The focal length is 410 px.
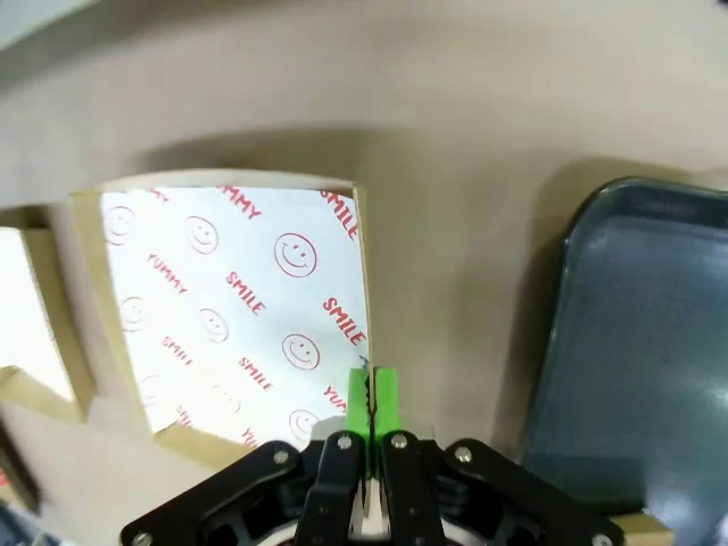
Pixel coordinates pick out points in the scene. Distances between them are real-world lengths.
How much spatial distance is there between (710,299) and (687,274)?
2.6 cm

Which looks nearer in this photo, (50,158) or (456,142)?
(456,142)

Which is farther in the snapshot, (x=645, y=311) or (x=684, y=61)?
(x=645, y=311)

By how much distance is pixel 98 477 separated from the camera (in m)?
0.30

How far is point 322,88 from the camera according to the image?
0.16 metres

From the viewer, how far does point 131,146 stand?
7.06 inches

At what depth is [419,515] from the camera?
75 millimetres

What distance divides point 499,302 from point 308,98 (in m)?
0.13

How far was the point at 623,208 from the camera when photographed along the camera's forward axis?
0.503ft

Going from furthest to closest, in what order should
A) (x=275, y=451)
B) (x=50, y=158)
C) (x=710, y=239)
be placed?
(x=50, y=158), (x=710, y=239), (x=275, y=451)

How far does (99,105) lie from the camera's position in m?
0.17

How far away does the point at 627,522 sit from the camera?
0.719 ft

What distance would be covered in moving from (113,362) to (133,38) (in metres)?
0.20

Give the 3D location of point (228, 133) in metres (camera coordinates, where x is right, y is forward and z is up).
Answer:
(-0.062, 0.172, 0.068)

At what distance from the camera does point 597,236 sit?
165mm

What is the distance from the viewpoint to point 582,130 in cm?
15.2

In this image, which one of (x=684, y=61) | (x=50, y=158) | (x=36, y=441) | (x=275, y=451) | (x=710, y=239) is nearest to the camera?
(x=275, y=451)

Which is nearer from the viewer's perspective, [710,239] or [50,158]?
[710,239]

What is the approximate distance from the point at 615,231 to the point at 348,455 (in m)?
0.15

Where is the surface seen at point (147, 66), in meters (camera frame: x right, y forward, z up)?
(-0.106, 0.162, 0.106)

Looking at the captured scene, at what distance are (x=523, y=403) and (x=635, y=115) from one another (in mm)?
157

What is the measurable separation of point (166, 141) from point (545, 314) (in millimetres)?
202

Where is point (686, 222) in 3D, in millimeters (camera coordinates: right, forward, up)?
(153, 153, 29)
